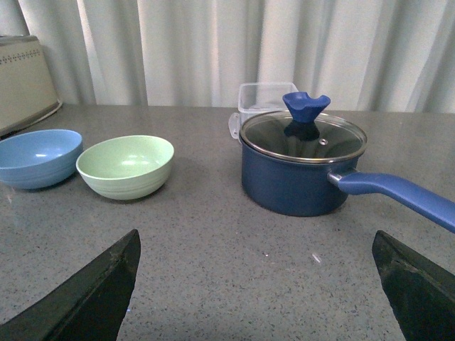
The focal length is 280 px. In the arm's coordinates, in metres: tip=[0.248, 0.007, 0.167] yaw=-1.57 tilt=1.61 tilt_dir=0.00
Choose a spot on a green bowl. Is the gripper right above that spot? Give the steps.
Green bowl: pixel (126, 165)
Spot straight below the gripper: below the picture
Gap right in the picture ≈ -0.178 m
Gap up in the picture ≈ 0.333 m
Picture right, in the arm's axes = (cos(yaw), sin(yaw)) = (cos(-1.57), sin(-1.57)) = (0.001, -1.000)
Picture up, in the arm's axes = (-sin(yaw), cos(yaw)) = (1.000, 0.001)
Move = gap right · picture right + gap up · picture up = -0.178 · (0.001, -1.000) + 0.333 · (1.000, 0.001) = (0.333, 0.178) m
New position = tip + move = (0.248, 0.007) + (0.333, 0.178) = (0.581, 0.185) m
Distance to move = √(0.333² + 0.178²) = 0.378 m
Lined up (within 0.02 m)? 0.378 ≥ 0.02, so no
